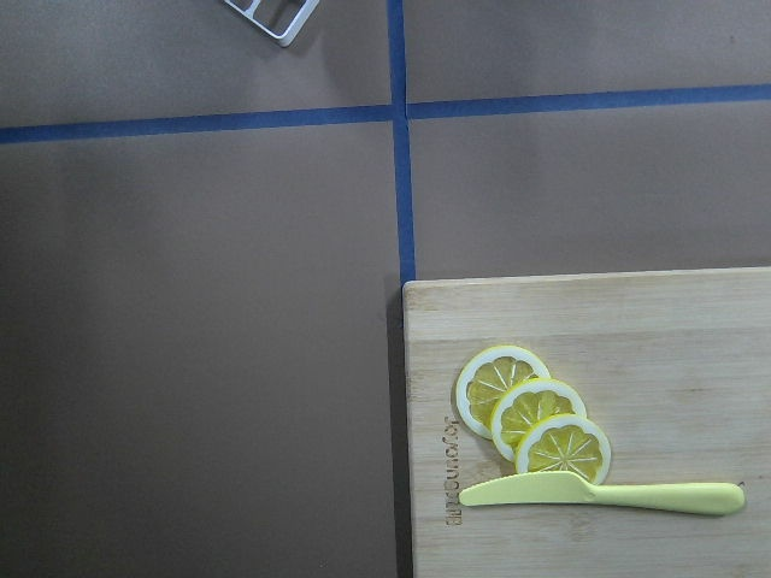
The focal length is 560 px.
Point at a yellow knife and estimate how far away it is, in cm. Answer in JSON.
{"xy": [718, 499], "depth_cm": 34.5}
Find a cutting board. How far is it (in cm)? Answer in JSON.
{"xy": [665, 352], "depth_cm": 34.1}
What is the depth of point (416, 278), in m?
0.357
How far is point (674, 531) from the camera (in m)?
0.350
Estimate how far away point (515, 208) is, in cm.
35.3
